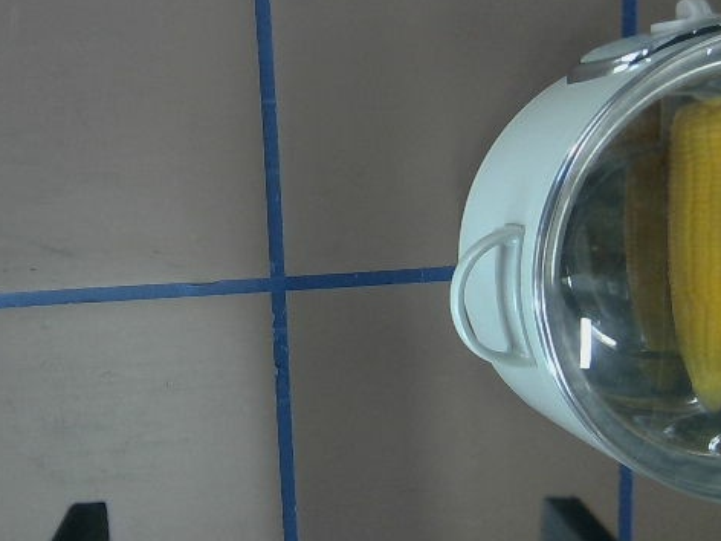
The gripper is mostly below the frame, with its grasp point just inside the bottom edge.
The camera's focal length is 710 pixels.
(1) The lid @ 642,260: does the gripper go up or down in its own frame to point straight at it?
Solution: Up
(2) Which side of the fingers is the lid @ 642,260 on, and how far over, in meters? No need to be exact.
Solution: 0.22 m right
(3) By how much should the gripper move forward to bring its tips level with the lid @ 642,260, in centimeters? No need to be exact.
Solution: 27 cm
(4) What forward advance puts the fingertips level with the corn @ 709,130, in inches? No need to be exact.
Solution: 9 in
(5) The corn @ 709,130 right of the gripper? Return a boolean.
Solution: True
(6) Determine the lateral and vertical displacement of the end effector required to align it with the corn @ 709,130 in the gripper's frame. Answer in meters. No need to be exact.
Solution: 0.23 m right and 0.11 m up
